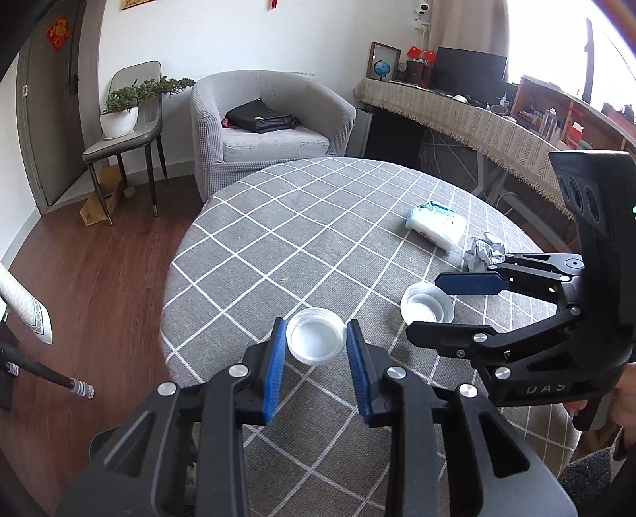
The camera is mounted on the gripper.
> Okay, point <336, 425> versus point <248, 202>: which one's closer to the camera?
point <336, 425>
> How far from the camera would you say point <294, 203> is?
approx. 24.4 centimeters
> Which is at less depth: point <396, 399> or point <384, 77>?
point <396, 399>
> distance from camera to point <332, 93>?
approx. 97.3 centimeters
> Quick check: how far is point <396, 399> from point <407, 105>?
approx. 137.6 centimeters
